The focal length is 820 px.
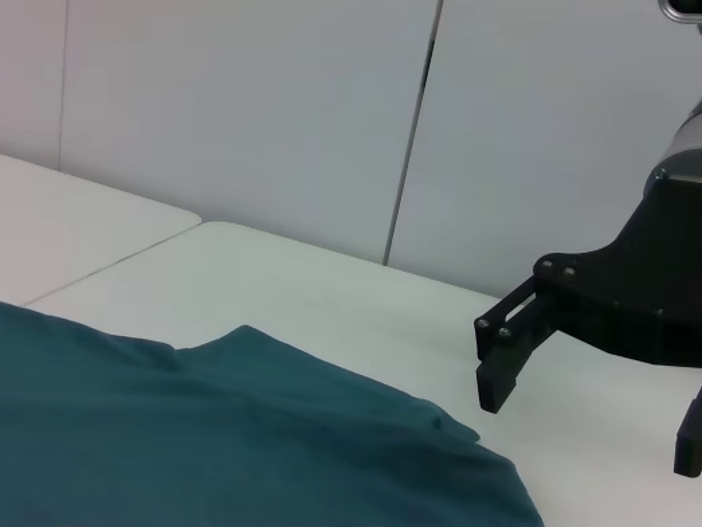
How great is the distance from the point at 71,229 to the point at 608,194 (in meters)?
0.49

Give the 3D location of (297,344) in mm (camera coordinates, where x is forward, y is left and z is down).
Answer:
(602, 40, 60)

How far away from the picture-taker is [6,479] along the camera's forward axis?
1.262ft

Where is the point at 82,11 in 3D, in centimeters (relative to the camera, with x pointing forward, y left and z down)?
(85.8, 28.1, -26.3)

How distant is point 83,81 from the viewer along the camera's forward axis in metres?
0.88

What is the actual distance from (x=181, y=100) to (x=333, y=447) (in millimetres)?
503

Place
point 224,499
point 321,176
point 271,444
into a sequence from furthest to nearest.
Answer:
point 321,176 → point 271,444 → point 224,499

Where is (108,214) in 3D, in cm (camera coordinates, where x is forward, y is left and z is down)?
(79.8, 23.9, -4.8)

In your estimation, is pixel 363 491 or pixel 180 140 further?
pixel 180 140

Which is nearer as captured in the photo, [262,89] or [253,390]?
[253,390]

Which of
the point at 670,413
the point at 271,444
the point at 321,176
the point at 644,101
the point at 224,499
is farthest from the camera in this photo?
the point at 321,176

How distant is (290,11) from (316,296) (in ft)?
0.95

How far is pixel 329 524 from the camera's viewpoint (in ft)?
1.32

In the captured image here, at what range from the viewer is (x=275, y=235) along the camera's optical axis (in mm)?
837

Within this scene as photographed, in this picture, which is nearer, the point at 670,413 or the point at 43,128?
the point at 670,413

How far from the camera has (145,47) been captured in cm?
84.9

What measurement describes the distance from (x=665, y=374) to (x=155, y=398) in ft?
1.40

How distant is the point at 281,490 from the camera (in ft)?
1.38

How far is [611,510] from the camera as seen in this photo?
18.64 inches

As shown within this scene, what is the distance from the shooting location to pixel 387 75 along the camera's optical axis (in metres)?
0.79

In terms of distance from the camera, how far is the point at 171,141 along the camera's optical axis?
868mm

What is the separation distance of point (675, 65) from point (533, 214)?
17.3cm

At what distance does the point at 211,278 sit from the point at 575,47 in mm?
379
